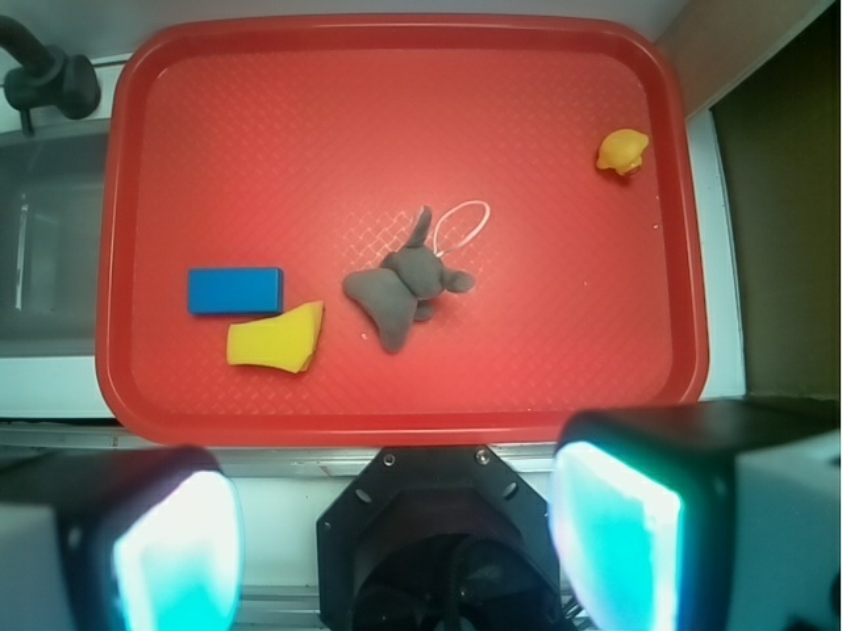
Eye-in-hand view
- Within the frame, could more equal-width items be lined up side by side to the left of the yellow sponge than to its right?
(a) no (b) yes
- a
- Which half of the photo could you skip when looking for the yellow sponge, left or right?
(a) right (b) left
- a
